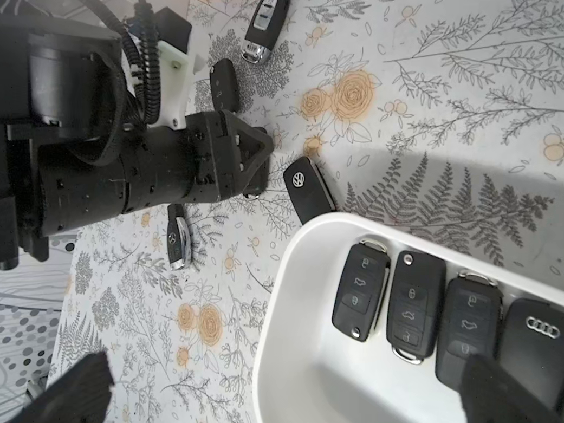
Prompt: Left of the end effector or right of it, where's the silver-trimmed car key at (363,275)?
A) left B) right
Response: B

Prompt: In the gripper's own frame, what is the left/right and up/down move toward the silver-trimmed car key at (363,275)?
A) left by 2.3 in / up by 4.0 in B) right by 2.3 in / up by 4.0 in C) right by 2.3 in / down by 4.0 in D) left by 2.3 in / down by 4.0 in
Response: C

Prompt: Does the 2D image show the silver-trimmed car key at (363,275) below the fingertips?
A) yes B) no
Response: B

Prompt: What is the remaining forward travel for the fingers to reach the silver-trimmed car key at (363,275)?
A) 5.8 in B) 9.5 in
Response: A

